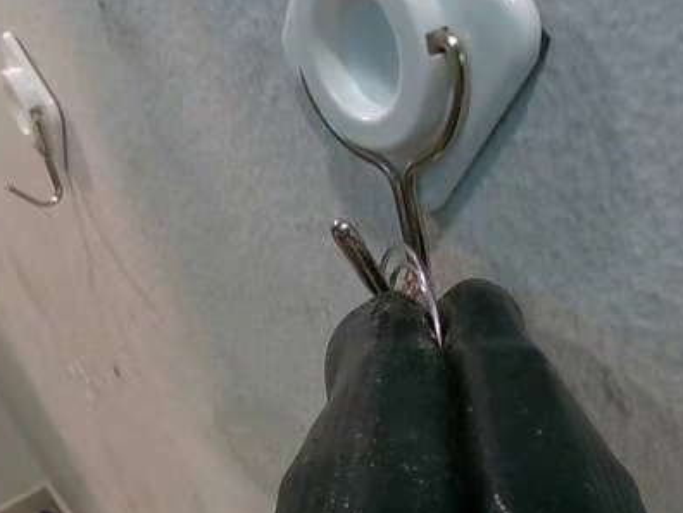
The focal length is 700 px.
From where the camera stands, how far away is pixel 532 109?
0.290ft

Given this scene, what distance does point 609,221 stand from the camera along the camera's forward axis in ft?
0.281

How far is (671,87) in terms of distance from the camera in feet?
0.238

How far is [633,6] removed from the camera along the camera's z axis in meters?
0.073

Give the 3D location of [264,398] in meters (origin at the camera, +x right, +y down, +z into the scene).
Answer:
(-0.023, 0.042, 0.209)

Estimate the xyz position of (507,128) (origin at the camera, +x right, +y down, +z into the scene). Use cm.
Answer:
(2.2, -1.7, 9.3)

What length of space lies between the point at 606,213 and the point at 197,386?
0.216m

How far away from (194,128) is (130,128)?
0.150 ft

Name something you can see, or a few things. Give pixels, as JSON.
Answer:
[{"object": "metal wire hook", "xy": [416, 171]}, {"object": "key ring", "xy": [407, 275]}]

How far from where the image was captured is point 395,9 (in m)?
0.090

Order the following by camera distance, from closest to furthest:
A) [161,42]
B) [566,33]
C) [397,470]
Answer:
1. [397,470]
2. [566,33]
3. [161,42]

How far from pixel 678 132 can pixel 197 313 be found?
0.181 m

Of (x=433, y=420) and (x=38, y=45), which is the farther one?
(x=38, y=45)

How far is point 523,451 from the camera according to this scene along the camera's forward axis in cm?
6.5

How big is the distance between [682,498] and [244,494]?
0.729 feet

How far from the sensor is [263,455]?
237 millimetres

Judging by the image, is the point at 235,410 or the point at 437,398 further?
the point at 235,410

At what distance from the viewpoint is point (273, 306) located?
0.175 meters
